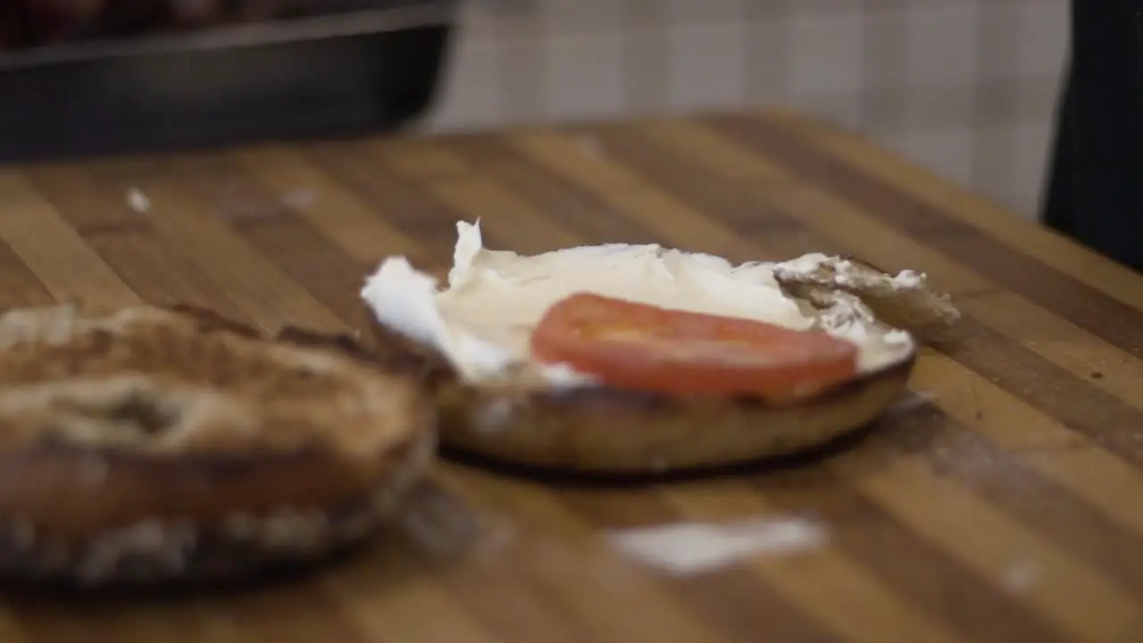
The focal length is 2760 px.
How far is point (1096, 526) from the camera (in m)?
0.513
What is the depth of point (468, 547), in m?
0.498
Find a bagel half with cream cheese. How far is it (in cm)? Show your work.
Location: (632, 420)
Edges: (380, 342), (947, 324)
Size in the image = √((947 − 380)² + (342 − 324)²) = 567 px
Physical size ≈ 11.1 cm
Depth = focal length × physical size / size in the image = 2760 × 11.1 / 567 = 54.0 cm
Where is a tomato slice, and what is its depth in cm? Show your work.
Location: (689, 350)
Edges: (534, 332), (856, 371)
Size in the image = √((856 − 534)² + (371 − 332)²) = 324 px
Physical size ≈ 6.2 cm
Depth = focal length × physical size / size in the image = 2760 × 6.2 / 324 = 52.8 cm
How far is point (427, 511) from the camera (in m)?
0.511
